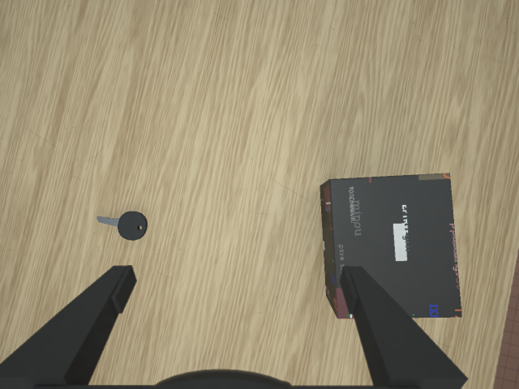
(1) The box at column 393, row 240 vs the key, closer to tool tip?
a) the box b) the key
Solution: a)
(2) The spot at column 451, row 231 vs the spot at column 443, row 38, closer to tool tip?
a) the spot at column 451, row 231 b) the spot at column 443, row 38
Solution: a)
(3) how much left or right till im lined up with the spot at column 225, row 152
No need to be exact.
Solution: 19mm left
